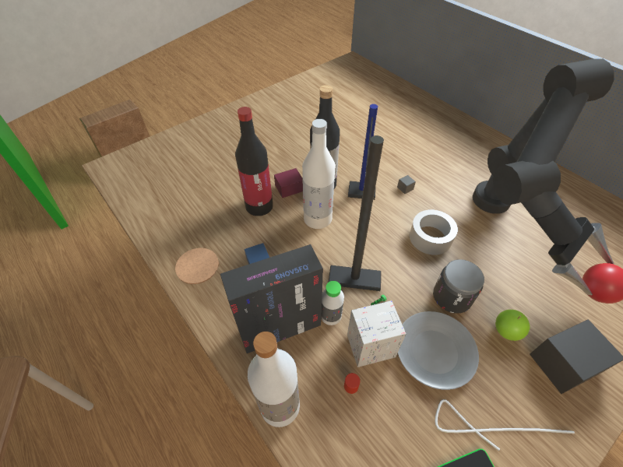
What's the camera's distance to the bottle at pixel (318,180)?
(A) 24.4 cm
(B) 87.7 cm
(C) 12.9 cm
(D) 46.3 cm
B
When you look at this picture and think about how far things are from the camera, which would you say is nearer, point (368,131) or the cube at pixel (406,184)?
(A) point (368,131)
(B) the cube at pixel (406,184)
A
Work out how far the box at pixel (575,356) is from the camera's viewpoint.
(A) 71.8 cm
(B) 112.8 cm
A
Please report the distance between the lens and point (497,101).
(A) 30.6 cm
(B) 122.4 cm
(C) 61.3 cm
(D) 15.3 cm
B
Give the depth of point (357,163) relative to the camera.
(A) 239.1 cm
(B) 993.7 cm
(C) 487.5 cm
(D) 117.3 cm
D
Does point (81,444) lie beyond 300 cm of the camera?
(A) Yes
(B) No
B
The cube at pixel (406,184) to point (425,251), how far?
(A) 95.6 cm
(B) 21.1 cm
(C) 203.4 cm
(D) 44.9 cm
B
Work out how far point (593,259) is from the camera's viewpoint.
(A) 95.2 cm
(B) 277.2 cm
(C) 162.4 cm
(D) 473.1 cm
A
